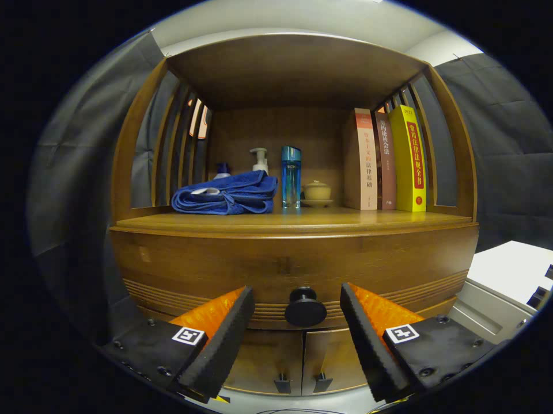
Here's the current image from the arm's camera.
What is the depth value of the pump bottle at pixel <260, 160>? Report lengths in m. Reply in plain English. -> Depth: 0.537 metres.
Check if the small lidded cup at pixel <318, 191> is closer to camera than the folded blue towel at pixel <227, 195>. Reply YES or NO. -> NO
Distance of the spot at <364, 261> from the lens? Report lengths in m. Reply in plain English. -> Roughly 0.187 metres.
